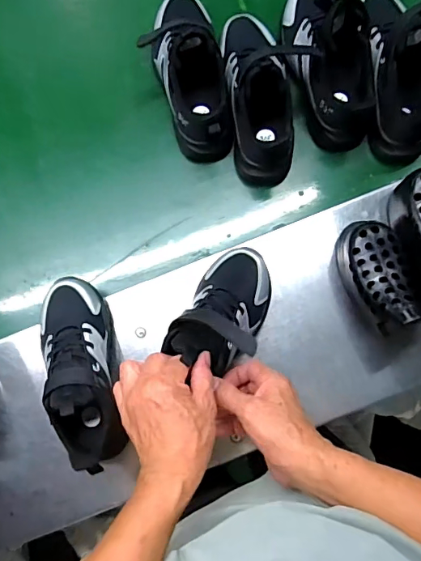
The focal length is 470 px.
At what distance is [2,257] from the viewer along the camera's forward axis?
615 millimetres

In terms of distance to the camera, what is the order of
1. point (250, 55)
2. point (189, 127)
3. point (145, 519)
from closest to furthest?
point (145, 519), point (250, 55), point (189, 127)

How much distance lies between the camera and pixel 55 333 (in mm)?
511

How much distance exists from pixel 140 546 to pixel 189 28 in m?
0.49

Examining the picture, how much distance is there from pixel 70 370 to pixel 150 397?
0.370 ft

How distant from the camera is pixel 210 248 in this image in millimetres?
591

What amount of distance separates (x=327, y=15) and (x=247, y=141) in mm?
149

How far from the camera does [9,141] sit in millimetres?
611

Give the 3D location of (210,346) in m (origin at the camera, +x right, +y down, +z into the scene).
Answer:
(-0.001, 0.067, 0.468)

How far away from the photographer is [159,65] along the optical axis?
1.938 feet

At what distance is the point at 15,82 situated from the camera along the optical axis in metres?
0.62

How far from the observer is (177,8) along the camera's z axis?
23.28 inches

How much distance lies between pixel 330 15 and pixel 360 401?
0.42m

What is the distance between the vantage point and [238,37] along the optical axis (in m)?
0.59

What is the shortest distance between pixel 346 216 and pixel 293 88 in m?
0.18

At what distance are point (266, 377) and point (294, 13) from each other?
1.467 feet

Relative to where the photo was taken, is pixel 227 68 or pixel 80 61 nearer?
pixel 227 68

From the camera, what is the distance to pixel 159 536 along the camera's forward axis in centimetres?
34.6

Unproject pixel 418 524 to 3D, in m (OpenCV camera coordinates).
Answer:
(0.152, 0.178, 0.338)

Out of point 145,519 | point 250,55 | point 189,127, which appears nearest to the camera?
point 145,519

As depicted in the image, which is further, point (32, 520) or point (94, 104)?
point (94, 104)

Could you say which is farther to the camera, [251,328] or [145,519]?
[251,328]

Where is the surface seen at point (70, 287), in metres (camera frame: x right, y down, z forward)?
(-0.159, 0.009, 0.523)
